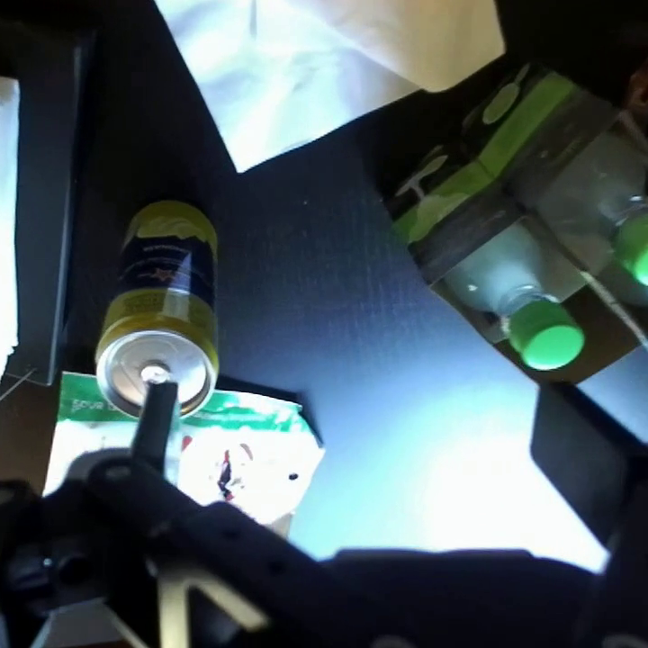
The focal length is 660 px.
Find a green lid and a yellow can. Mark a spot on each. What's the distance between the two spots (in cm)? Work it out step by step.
Green lid: pixel (545, 336), depth ≈ 27.4 cm
Yellow can: pixel (157, 338), depth ≈ 29.6 cm
Gap across the image ≈ 16.3 cm
Depth gap = 29.6 - 27.4 = 2.2 cm
Total distance = sqrt(gap across the image^2 + depth gap^2) = sqrt(16.3^2 + 2.2^2) = 16.4 cm
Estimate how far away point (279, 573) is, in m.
0.084
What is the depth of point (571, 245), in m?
0.297
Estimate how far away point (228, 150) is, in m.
0.394
